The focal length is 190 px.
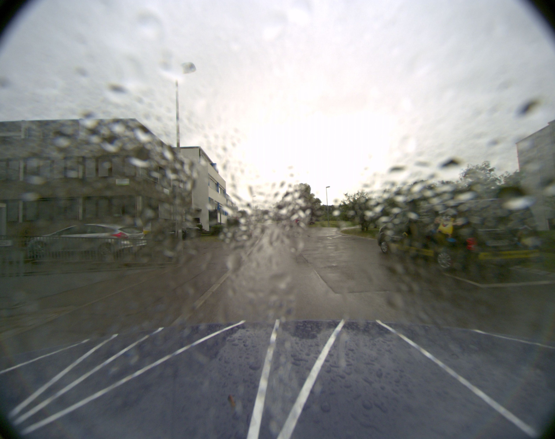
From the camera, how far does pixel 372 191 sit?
689 inches

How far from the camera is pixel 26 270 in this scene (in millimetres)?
7020

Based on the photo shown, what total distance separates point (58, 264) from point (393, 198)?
1583cm

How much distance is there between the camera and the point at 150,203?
16.8 m

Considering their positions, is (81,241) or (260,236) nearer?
(81,241)

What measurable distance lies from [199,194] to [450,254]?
25849 millimetres

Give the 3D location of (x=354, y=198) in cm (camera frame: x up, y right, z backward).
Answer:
(217, 715, -1843)

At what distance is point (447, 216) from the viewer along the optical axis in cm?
516

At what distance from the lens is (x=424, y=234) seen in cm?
584

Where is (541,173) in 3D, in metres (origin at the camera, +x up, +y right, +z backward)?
(4.17, 23.02, -17.06)

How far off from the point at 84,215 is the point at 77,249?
9.95m

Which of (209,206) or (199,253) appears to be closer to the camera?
(199,253)

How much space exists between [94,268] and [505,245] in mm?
12173

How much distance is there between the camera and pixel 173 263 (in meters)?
7.38

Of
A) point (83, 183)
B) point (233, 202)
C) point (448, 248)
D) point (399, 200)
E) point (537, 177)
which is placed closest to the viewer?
point (448, 248)

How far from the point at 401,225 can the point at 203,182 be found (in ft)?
79.3

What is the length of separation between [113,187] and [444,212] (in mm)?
20132

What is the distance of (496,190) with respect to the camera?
6969 mm

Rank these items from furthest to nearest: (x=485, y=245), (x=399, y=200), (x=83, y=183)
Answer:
(x=83, y=183) → (x=399, y=200) → (x=485, y=245)

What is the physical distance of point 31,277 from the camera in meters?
6.90

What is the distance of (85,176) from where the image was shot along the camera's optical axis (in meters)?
15.5

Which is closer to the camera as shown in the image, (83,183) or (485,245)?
(485,245)

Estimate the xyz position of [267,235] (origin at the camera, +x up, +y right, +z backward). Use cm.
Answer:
(-149, -122, -2095)
